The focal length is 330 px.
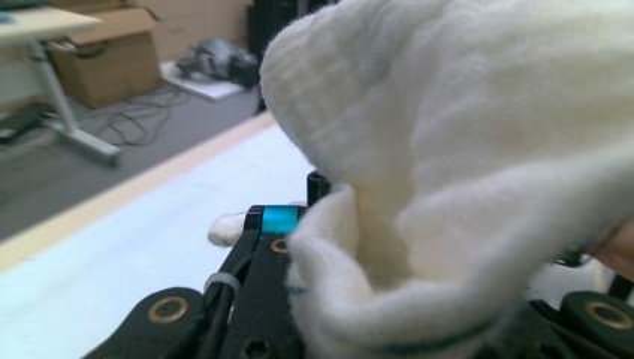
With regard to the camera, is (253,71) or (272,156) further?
(253,71)

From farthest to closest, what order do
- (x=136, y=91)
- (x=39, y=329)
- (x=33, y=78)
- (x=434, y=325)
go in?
1. (x=136, y=91)
2. (x=33, y=78)
3. (x=39, y=329)
4. (x=434, y=325)

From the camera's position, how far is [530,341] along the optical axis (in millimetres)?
52

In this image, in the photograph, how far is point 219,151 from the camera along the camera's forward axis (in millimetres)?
543

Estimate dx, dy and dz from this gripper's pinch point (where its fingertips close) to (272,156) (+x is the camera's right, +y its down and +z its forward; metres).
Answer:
(-0.081, -0.045, 0.410)

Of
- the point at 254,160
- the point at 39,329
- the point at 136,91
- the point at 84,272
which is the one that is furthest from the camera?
the point at 136,91

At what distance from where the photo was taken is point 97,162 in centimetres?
159.7

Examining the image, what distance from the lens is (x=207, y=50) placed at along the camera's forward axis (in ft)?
7.722

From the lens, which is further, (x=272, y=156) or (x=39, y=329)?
(x=272, y=156)

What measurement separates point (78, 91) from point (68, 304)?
2241mm

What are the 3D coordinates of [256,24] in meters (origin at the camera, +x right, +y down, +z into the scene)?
(-0.526, -1.337, 2.791)

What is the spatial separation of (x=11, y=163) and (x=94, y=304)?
1.781 m

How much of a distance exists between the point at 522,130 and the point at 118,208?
1.515 feet

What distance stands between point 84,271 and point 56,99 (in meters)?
1.665

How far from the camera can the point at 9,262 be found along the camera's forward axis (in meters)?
0.337

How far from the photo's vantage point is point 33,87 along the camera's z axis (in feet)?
4.926

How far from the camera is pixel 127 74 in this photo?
2130 millimetres

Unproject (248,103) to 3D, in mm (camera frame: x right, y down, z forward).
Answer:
(-467, -516, 2215)

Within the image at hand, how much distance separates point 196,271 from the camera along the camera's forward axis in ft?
1.110

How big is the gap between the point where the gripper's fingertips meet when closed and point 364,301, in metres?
0.057

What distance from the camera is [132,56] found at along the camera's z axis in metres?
2.108

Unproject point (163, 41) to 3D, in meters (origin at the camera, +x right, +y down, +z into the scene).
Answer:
(-1.242, -1.119, 2.606)

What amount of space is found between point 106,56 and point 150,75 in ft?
1.003

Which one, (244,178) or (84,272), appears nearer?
(84,272)

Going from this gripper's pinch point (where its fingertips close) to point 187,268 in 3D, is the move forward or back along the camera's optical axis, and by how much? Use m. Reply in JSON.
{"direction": "forward", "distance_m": 0.228}

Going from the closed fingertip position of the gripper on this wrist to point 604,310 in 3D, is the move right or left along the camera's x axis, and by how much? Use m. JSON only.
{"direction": "right", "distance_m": 0.041}

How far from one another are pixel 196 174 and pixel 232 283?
435mm
